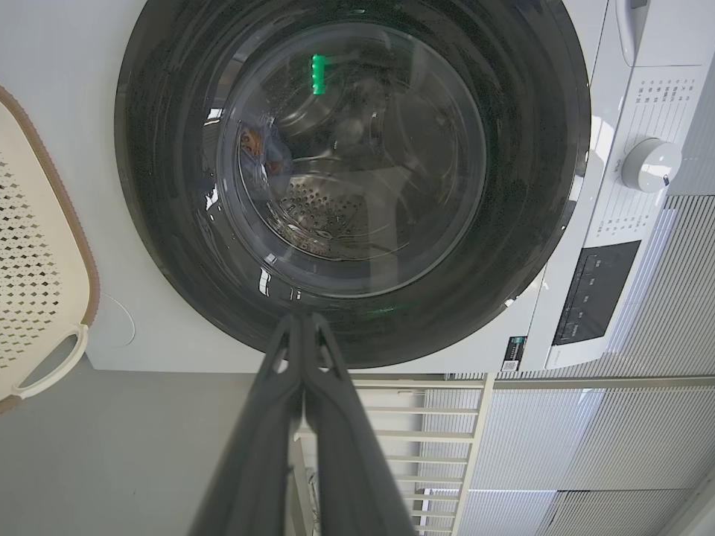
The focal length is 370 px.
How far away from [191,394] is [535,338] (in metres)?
0.862

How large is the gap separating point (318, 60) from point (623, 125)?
30.2 centimetres

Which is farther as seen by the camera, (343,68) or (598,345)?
(598,345)

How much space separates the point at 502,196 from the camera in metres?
0.389

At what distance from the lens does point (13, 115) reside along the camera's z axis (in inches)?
12.07

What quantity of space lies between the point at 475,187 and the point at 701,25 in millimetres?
224

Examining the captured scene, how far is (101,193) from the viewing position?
1.300 ft

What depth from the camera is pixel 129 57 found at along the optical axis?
0.302m

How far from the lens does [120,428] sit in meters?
0.648

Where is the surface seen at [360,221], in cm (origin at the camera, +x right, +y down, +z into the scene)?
(0.2, -5.8, 46.1)

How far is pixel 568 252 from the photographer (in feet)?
1.427

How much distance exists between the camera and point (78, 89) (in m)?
0.338

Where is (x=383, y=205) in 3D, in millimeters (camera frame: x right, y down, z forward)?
(30, -76, 449)

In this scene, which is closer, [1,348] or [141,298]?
[1,348]

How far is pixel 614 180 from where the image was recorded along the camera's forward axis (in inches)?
15.47

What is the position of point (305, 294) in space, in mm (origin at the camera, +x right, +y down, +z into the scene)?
(-66, 35, 455)

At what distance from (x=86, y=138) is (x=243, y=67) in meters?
0.199

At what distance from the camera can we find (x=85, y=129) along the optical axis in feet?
1.176

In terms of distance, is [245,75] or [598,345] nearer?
[245,75]

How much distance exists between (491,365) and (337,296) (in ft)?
0.776

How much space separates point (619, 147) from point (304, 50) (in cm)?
32.3
